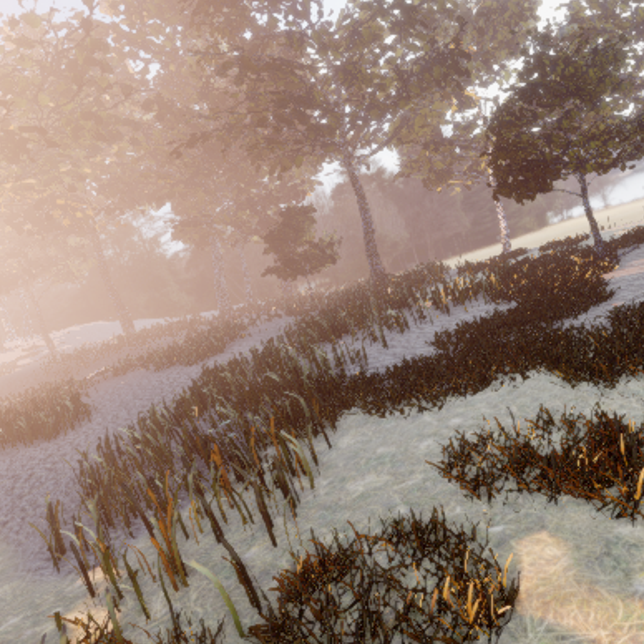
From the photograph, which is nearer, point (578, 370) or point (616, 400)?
point (616, 400)

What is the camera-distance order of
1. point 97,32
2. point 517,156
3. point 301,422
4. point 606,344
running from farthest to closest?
point 97,32 > point 517,156 > point 301,422 > point 606,344

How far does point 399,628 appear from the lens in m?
5.32

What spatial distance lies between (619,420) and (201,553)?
6468 millimetres

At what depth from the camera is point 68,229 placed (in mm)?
53352

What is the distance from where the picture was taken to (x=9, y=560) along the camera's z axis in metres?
12.2

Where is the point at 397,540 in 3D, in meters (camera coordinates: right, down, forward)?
(0.90, 2.56, 6.31)

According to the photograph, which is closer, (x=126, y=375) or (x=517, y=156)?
(x=517, y=156)

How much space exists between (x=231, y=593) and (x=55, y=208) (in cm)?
4761

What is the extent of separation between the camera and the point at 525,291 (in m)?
19.2

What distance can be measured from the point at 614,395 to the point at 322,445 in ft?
19.1

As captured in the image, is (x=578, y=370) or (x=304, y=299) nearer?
(x=578, y=370)

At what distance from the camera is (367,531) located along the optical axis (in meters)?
7.24

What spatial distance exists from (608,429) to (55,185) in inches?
1799

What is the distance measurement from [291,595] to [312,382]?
30.7 feet

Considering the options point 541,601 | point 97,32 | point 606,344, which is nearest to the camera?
point 541,601

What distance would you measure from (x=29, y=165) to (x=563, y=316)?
35931mm

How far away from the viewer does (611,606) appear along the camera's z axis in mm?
4693

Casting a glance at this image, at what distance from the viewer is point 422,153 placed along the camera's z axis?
134 feet

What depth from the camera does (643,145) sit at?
20.1 meters

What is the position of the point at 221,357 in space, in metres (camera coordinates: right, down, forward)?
(-5.57, 1.96, 30.12)

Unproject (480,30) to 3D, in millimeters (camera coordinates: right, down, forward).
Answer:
(10500, -19228, 34090)

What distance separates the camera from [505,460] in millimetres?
7879
